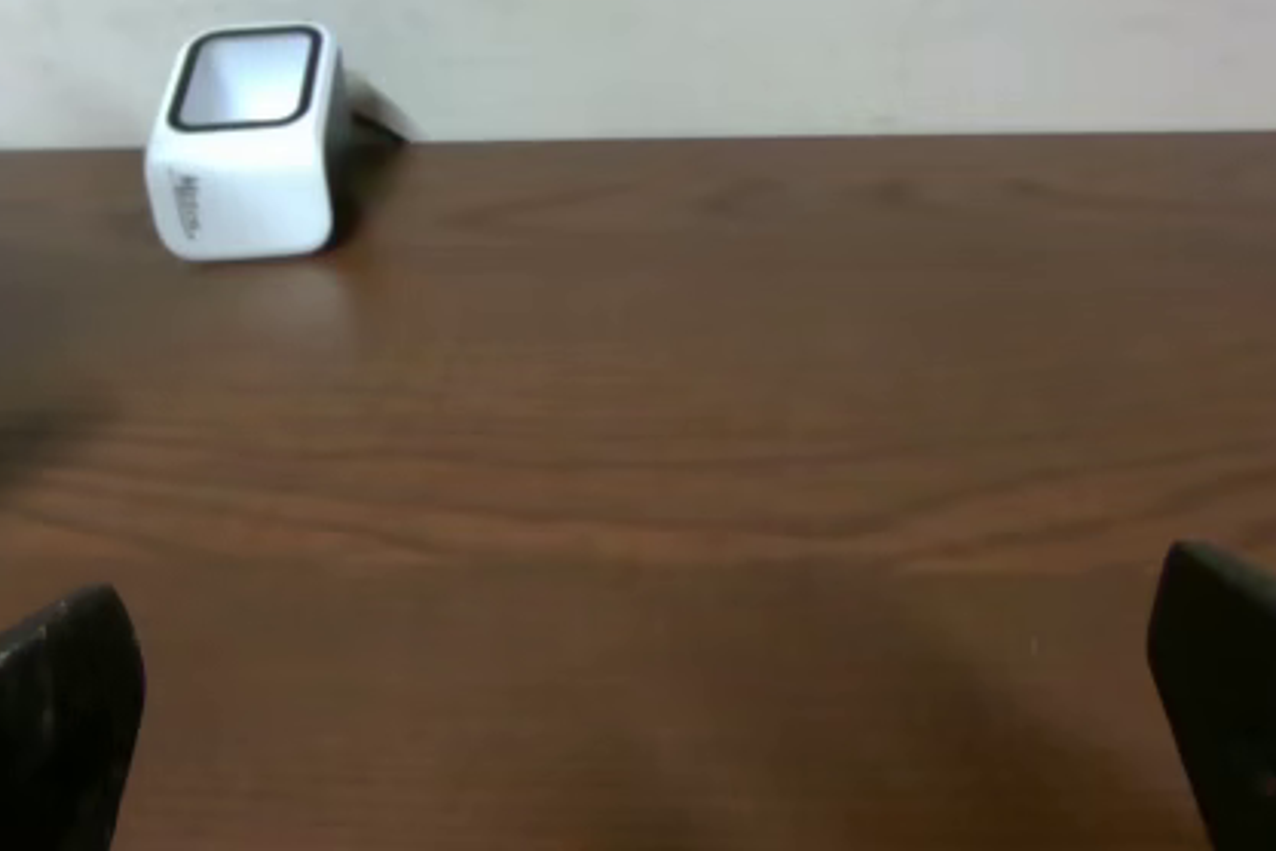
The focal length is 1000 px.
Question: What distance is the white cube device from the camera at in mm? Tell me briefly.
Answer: Around 472 mm.

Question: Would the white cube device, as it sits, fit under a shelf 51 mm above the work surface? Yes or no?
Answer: No

